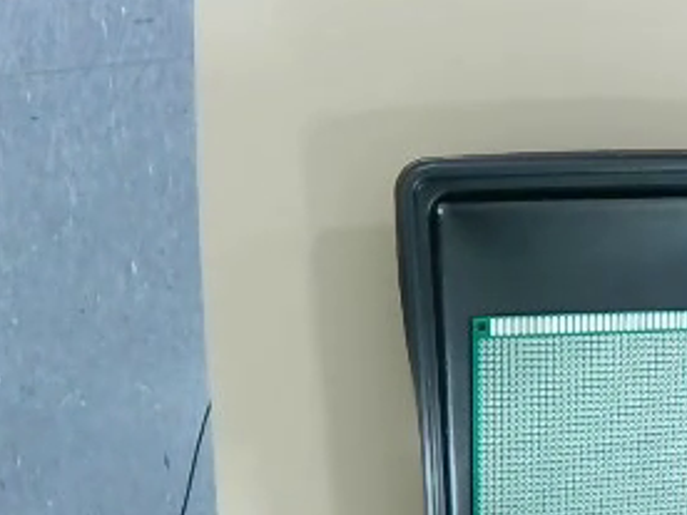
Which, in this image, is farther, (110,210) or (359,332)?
(110,210)

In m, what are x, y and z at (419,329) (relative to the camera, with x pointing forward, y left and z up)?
(0.257, -0.022, -0.020)

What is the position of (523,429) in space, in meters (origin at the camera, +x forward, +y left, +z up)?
(0.280, -0.058, -0.054)

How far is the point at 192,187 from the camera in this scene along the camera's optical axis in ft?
3.916

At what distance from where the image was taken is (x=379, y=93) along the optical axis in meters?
0.270

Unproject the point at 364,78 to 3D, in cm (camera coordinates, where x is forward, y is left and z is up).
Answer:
(27.0, -0.6, 5.5)

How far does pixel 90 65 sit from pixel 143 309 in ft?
1.115

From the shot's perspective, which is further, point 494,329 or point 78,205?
point 78,205

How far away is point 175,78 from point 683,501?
3.302 ft

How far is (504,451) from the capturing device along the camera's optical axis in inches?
11.03

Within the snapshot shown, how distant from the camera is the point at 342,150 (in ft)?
0.888

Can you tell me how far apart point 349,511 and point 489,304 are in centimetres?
8.0

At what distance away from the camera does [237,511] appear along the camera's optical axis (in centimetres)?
27.8

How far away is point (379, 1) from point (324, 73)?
0.028 meters

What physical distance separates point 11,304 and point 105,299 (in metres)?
0.138

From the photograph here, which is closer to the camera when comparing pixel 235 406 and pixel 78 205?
pixel 235 406

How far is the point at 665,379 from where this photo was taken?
0.283 meters

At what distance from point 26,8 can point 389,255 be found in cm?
104.4

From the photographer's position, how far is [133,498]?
48.59 inches

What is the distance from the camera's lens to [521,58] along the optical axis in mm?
273

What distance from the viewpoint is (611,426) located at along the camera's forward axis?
0.282 metres
